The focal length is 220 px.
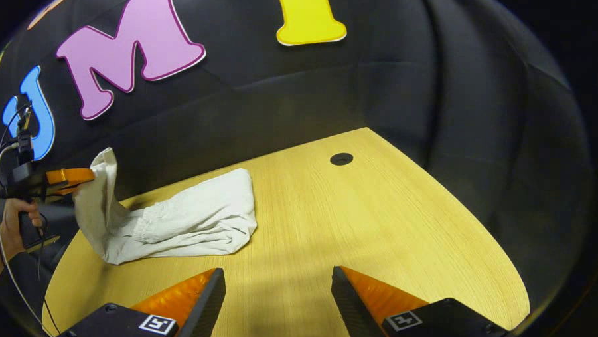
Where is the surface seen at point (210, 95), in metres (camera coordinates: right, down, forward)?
(-0.196, -0.193, 0.431)

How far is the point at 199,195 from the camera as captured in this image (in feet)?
1.351

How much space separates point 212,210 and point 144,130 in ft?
1.019

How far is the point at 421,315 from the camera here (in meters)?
0.061

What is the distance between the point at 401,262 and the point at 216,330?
0.815 feet

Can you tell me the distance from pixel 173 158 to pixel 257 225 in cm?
35.6

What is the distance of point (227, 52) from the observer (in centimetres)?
37.9

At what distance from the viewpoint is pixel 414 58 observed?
1.466ft

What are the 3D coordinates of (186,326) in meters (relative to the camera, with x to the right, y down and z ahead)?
(-0.048, 0.081, 0.060)

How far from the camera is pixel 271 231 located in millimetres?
326

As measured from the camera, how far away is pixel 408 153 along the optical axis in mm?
611

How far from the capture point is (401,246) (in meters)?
0.238

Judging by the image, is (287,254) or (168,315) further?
(287,254)

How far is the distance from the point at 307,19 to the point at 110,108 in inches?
20.67

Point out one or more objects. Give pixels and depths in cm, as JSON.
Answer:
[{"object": "table", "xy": [393, 227], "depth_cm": 26.8}]

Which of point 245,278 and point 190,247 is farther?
point 190,247

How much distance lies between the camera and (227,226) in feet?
1.118

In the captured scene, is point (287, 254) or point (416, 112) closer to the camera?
point (287, 254)
